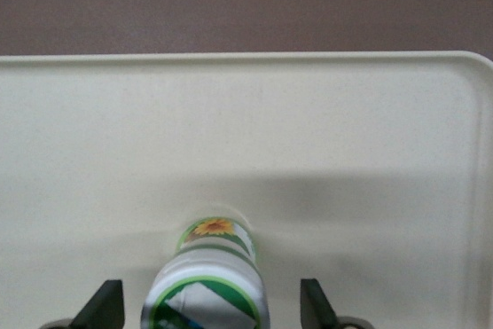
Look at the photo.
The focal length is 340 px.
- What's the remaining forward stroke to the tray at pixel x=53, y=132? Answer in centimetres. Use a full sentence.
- Moving straight along its axis, the tool tip reaches the level of the tray at pixel x=53, y=132 after 7.0 cm.
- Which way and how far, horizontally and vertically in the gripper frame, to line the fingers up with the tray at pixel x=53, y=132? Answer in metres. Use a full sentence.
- The in-plane displacement from the gripper axis to the tray at pixel x=53, y=132 amounts to 0.106 m left and 0.067 m up.
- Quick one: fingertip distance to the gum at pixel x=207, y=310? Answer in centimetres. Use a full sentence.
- Distance from the claw tips to the gum at pixel x=207, y=310 is estimated at 1.9 cm.
